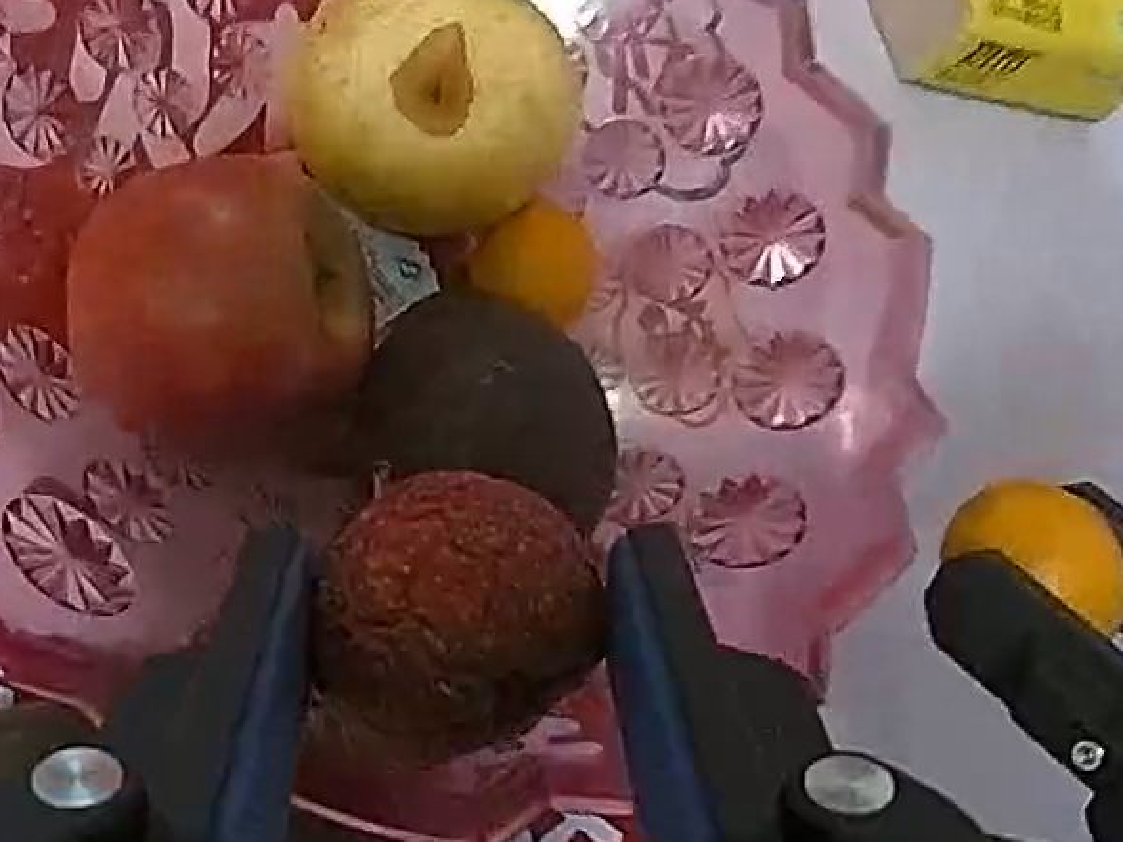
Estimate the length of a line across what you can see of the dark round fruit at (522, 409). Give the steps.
Real size ≈ 5.3 cm
Edges: (369, 364), (615, 437)
Apparent size = sqrt((615 - 369)^2 + (437 - 364)^2) = 257 px
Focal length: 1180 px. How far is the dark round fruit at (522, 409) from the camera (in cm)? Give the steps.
Depth = focal length * real size / apparent size = 1180 * 5.3 / 257 = 24.3 cm
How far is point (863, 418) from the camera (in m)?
0.275
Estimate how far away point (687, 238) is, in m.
0.321
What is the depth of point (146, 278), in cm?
22.7
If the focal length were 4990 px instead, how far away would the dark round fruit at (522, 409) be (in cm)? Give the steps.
Depth = focal length * real size / apparent size = 4990 * 5.3 / 257 = 102.9 cm
